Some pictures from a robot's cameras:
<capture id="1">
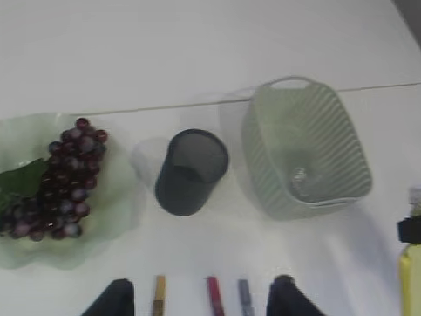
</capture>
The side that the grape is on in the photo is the left.
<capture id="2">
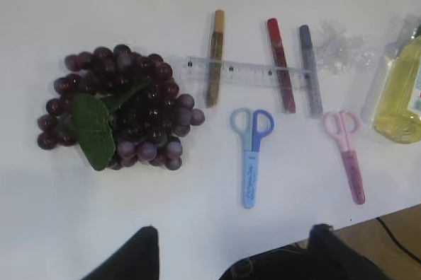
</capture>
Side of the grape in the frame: left.
